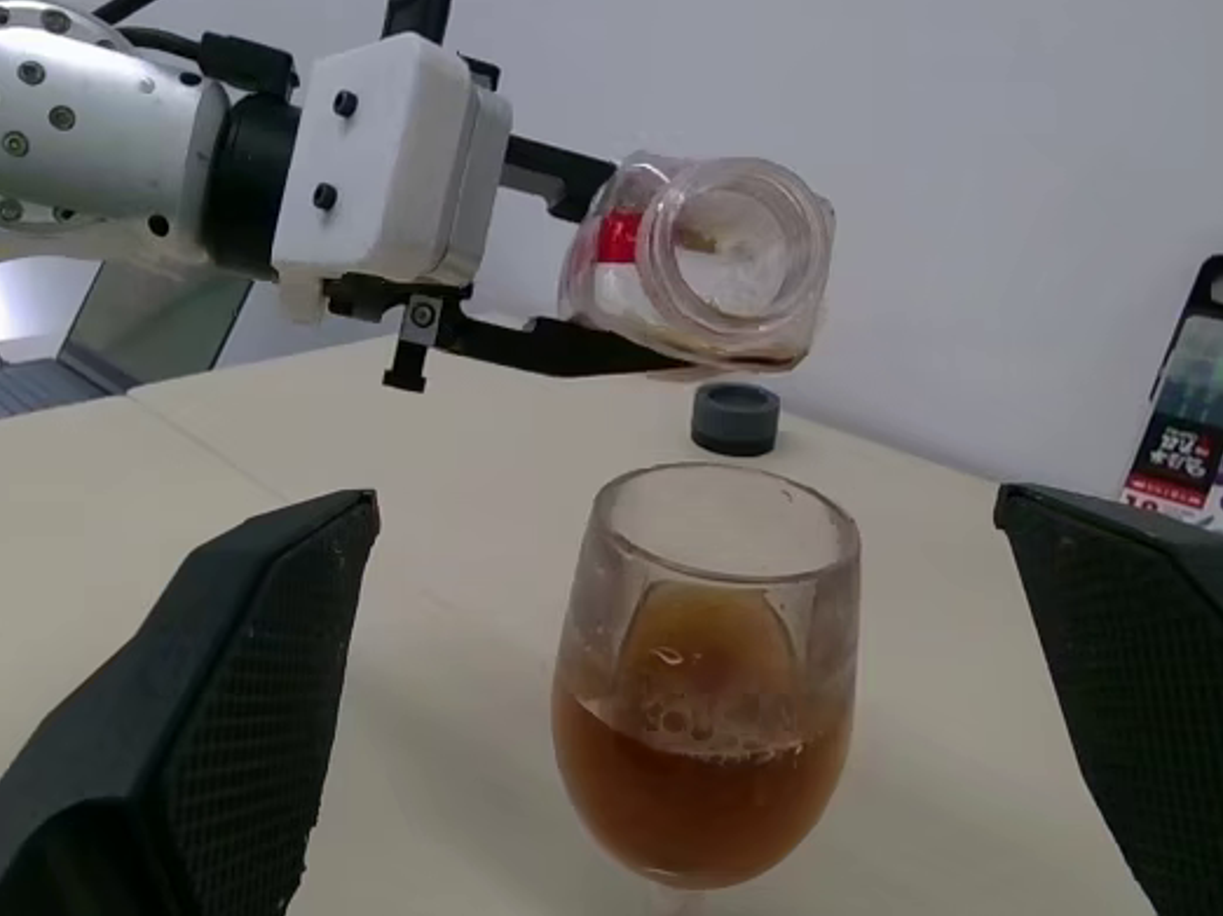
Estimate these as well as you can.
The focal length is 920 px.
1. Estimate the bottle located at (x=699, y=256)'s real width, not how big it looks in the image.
roughly 5.6 cm
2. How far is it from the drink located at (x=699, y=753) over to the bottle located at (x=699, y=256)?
roughly 10.3 cm
